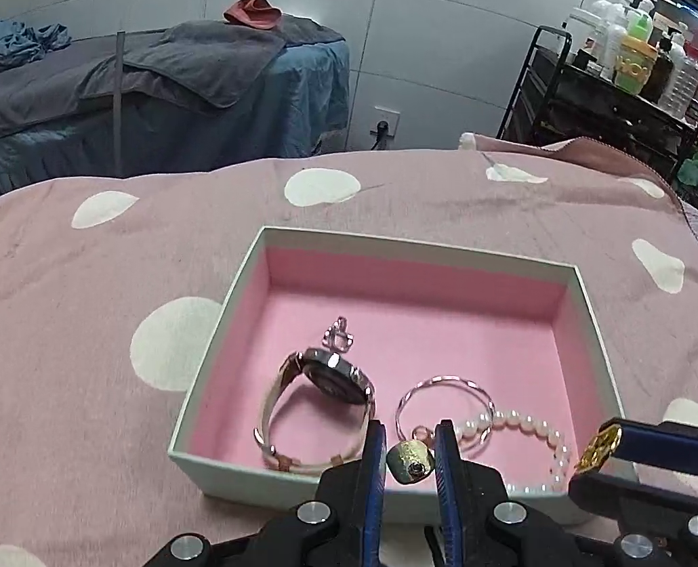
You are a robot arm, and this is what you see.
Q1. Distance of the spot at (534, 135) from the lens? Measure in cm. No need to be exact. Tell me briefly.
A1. I'd say 78 centimetres.

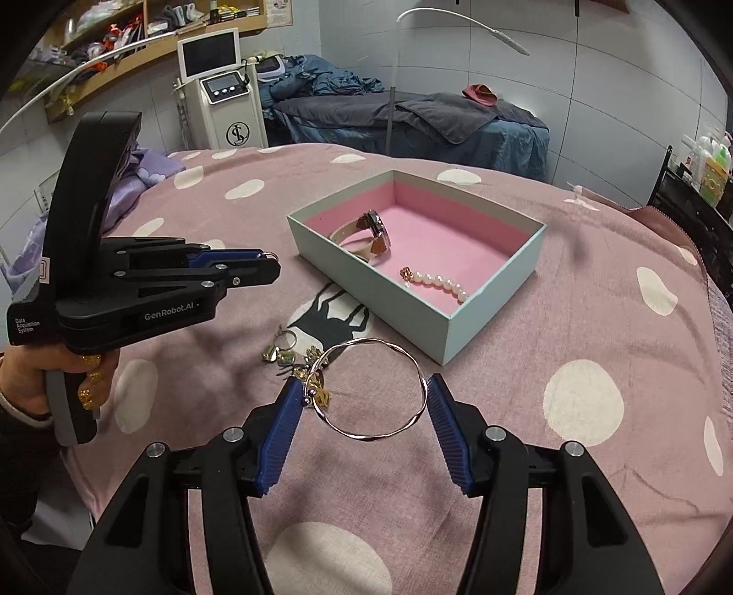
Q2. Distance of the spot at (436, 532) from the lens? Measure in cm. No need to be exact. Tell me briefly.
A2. I'd say 11 centimetres.

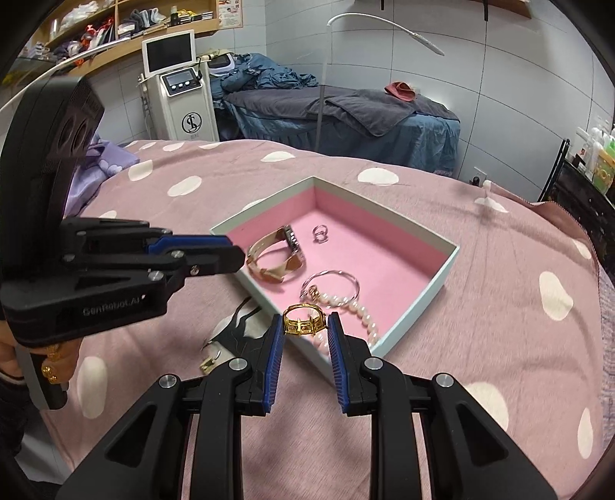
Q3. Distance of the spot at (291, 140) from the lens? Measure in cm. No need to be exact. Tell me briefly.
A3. I'd say 105 centimetres.

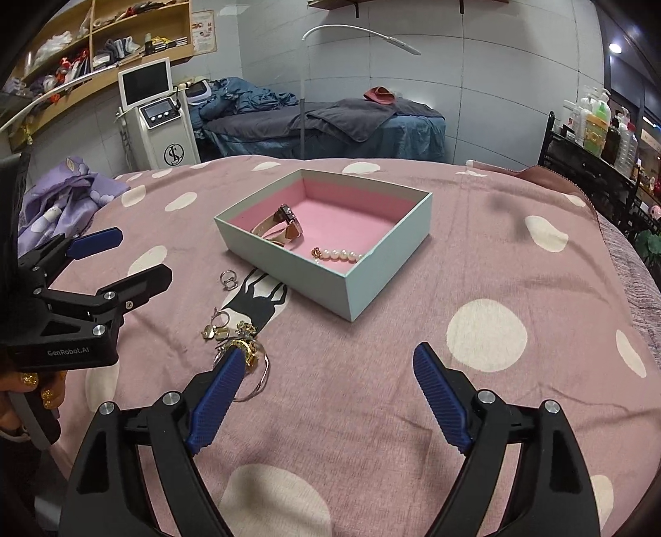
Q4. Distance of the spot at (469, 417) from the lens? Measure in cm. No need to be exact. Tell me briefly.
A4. I'd say 6 centimetres.

